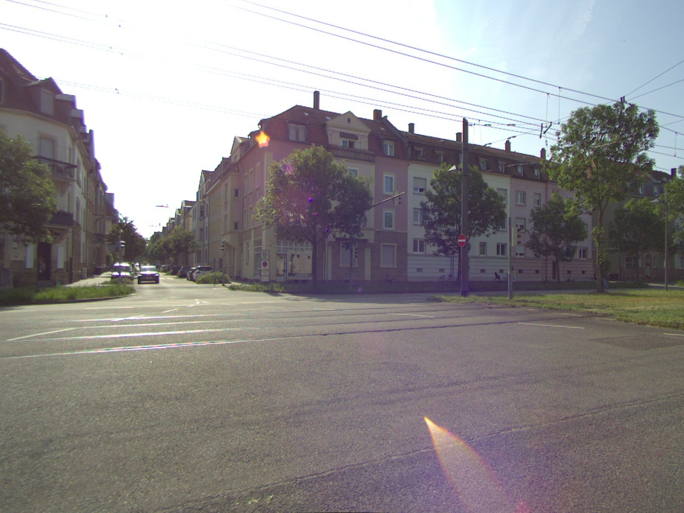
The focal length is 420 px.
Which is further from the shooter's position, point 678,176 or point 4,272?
point 678,176

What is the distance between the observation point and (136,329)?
8.51 meters

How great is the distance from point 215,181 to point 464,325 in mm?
53119

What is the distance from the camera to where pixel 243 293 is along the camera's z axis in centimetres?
2621

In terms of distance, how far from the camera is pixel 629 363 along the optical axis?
647 centimetres

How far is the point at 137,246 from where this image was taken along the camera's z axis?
59406 millimetres

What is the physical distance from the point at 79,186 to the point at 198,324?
124ft

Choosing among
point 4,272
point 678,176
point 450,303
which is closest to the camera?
point 450,303

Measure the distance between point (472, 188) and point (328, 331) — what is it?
91.9 feet

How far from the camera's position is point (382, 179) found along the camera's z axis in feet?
139

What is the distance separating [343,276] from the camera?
131ft

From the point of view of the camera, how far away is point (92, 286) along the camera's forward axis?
79.2ft

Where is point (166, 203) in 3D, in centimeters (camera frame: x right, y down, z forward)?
(-1933, -562, 4661)

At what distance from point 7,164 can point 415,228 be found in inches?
1322

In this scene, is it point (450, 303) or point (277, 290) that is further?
point (277, 290)

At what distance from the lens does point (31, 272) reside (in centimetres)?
2988

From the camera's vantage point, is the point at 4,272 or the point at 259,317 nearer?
the point at 259,317

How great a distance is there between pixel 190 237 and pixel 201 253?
6.44 meters

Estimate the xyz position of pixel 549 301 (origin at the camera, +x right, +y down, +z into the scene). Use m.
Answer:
(8.07, 1.69, 16.30)

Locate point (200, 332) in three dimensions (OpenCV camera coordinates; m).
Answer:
(-2.77, 1.42, 8.24)

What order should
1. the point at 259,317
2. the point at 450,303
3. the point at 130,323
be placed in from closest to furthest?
the point at 130,323 → the point at 259,317 → the point at 450,303

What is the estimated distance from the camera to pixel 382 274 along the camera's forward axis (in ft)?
139

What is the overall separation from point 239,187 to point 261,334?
130 ft
